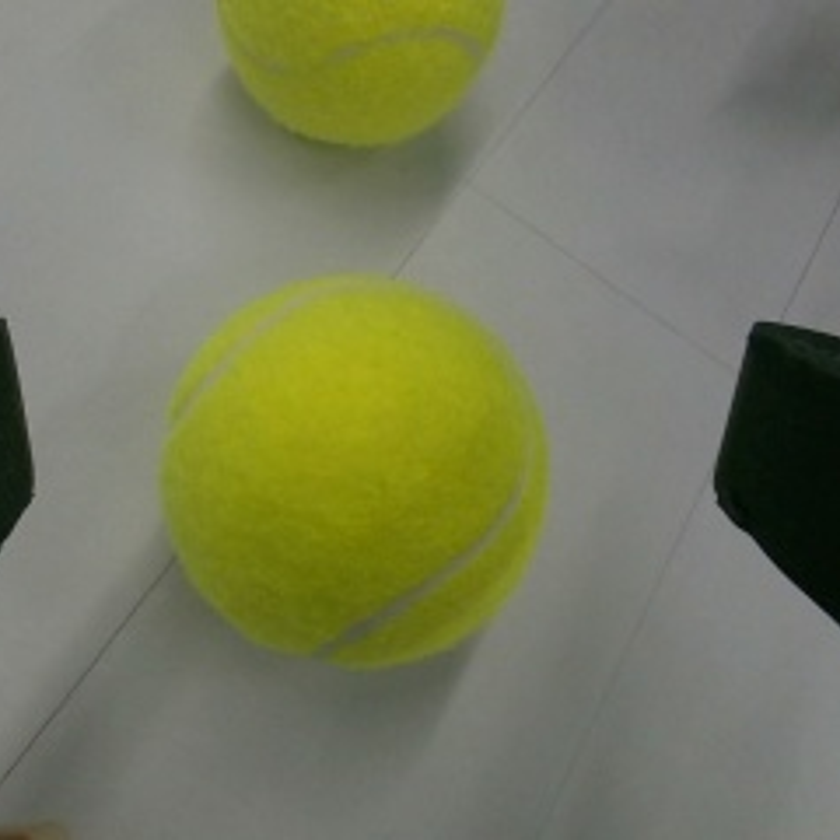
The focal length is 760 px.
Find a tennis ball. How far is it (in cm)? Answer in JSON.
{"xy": [355, 470], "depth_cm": 10.4}
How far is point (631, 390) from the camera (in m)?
0.19
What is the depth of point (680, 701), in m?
0.17
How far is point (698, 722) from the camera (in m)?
0.17
